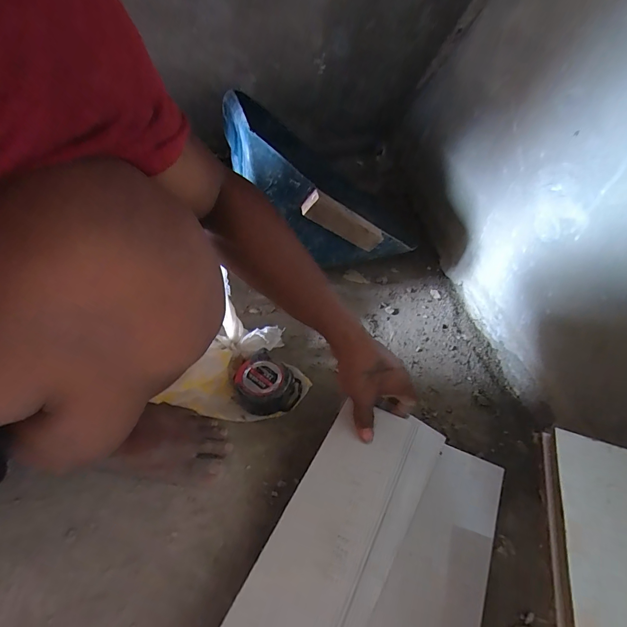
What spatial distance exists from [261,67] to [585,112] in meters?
0.49

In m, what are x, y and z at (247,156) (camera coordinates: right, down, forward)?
(-0.094, -0.224, 0.532)

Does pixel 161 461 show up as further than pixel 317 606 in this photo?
Yes

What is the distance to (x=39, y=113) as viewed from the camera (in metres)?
0.13

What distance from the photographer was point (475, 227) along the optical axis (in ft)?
2.02

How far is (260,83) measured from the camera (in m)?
0.68

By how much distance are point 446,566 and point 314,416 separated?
255 millimetres

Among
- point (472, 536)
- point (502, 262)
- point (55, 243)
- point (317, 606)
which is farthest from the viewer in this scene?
point (502, 262)

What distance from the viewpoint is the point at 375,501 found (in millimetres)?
361

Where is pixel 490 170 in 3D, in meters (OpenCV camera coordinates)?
(0.283, -0.228, 0.593)

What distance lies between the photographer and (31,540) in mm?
401

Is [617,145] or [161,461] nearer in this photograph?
[617,145]

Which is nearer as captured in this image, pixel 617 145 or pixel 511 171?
pixel 617 145

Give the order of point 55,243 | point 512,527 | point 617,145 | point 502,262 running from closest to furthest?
point 55,243 < point 617,145 < point 512,527 < point 502,262

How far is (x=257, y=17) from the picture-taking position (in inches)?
20.70

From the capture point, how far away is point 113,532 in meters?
0.41

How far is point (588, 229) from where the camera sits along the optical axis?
40.1 centimetres

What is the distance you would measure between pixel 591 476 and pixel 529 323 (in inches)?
11.07

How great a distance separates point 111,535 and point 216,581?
12.8 cm

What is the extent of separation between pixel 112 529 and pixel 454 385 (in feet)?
1.56

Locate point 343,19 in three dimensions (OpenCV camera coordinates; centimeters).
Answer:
(4.3, -42.0, 53.3)

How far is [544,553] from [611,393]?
0.613 ft

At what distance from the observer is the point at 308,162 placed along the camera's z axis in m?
0.82
